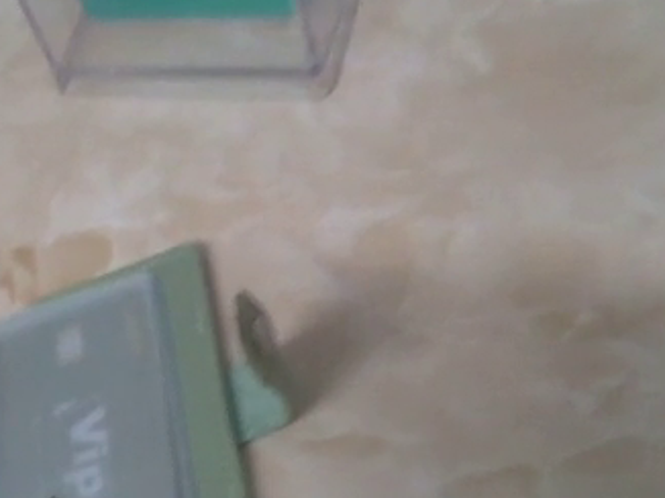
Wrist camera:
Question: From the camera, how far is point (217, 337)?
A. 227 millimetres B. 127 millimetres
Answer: A.

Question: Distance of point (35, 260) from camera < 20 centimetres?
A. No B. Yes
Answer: A.

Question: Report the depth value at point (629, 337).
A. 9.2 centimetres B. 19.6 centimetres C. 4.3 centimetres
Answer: B.

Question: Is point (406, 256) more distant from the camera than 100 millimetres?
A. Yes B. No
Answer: A.

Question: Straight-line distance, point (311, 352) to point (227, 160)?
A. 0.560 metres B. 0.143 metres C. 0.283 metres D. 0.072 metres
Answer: D.

